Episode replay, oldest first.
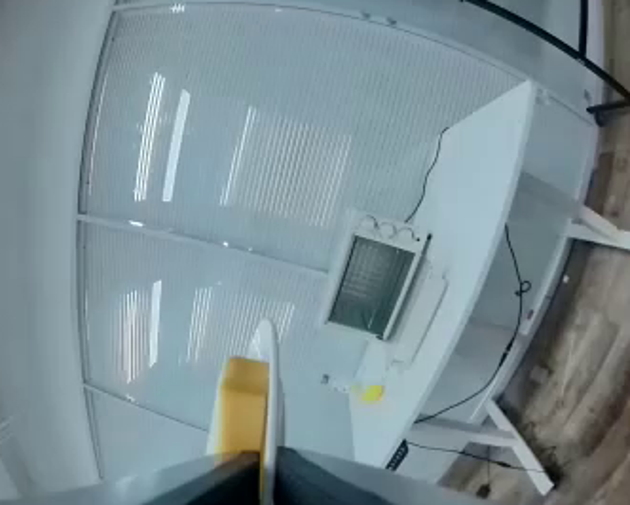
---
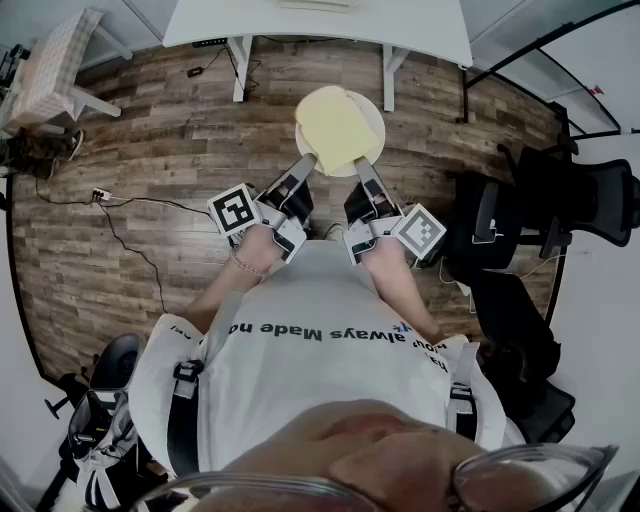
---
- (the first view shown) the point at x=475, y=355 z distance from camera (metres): 1.30
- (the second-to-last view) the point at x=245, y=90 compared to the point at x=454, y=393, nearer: point at x=245, y=90
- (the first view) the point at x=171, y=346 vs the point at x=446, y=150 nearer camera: point at x=446, y=150
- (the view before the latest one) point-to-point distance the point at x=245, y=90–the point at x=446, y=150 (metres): 0.81
